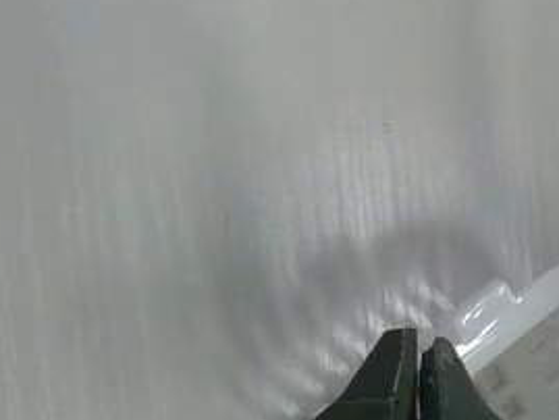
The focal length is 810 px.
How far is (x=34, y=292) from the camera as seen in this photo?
0.547 feet

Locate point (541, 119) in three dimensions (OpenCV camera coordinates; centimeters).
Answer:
(6.5, -2.3, 19.6)

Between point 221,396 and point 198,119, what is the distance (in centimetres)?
5.9

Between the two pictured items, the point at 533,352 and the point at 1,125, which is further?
the point at 533,352

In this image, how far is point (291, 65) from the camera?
178 millimetres

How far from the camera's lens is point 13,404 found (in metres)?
0.167

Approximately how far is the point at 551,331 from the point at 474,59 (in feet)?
0.235

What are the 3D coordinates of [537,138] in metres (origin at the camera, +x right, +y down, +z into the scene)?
(0.064, -0.018, 0.196)

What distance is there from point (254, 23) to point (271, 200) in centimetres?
3.7

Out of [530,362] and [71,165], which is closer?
[71,165]

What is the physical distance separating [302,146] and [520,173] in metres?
0.057

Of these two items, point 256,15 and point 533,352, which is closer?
point 256,15

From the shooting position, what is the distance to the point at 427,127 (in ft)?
0.616

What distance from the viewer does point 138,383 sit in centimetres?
17.3

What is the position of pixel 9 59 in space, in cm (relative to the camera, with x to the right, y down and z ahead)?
(-5.0, -2.8, 16.3)

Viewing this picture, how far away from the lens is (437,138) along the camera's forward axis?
0.619 feet

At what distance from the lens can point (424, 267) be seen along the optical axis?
7.48 inches

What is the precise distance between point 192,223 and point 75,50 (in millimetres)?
40

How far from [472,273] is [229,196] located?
62mm

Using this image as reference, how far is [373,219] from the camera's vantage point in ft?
0.608

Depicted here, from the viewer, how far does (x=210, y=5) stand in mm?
173
